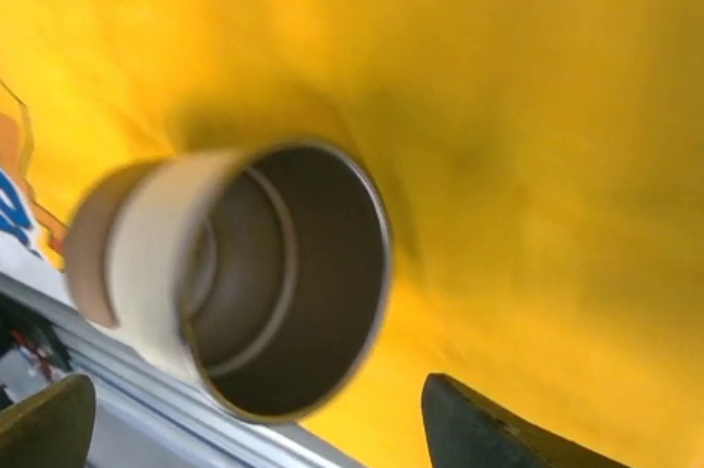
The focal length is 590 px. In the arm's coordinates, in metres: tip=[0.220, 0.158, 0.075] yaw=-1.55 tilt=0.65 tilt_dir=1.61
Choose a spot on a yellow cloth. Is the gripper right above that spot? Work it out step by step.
Yellow cloth: at (541, 97)
Where the gripper would land: (368, 258)
Error right in the picture ~ 0.028 m
Error up in the picture ~ 0.061 m
Picture right, in the arm's axes = (cos(yaw), sin(yaw)) = (cos(-1.55), sin(-1.55)) = (0.021, -1.000)
Picture up, in the arm's axes = (-sin(yaw), cos(yaw)) = (1.000, 0.021)
Move = error right * picture right + error up * picture up = 0.028 * (0.021, -1.000) + 0.061 * (1.000, 0.021) = (0.062, -0.027) m
Goal = tip + move = (0.220, 0.158) + (0.062, -0.027) = (0.282, 0.131) m
Length of the move = sqrt(0.062**2 + (-0.027)**2) = 0.068 m
Lined up (within 0.02 m)? 0.068 >= 0.02, so no
